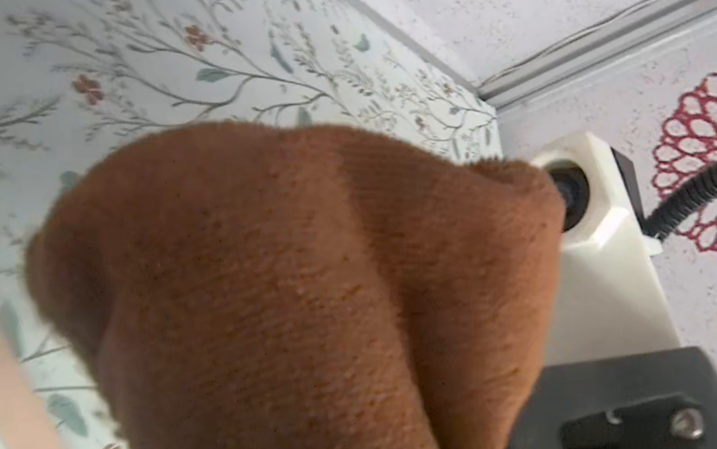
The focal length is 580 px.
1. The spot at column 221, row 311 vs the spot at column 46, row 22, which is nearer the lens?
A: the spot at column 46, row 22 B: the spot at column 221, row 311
B
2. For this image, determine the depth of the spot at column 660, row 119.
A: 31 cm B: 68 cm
B
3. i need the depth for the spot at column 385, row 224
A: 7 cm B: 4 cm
A
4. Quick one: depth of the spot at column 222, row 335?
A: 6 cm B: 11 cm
A
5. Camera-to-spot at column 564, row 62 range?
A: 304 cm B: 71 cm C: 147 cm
B
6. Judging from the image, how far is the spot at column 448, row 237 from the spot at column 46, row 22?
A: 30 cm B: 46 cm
A
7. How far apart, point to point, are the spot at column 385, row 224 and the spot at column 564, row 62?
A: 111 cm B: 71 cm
B
